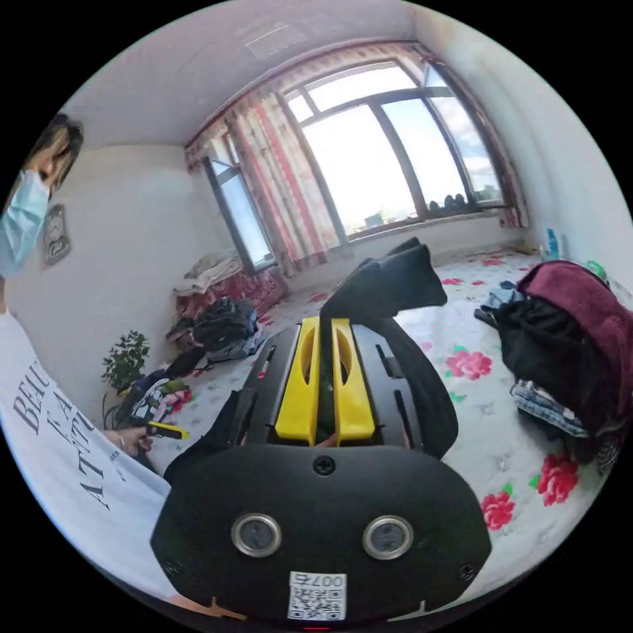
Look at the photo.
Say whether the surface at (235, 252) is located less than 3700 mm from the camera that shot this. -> Yes
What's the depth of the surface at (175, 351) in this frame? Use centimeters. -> 130.9 cm
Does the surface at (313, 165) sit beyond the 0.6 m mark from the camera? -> Yes
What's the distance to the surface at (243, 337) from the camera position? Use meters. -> 0.941 m
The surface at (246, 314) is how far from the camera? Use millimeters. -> 958 mm
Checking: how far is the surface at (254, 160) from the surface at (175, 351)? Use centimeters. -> 199.0 cm
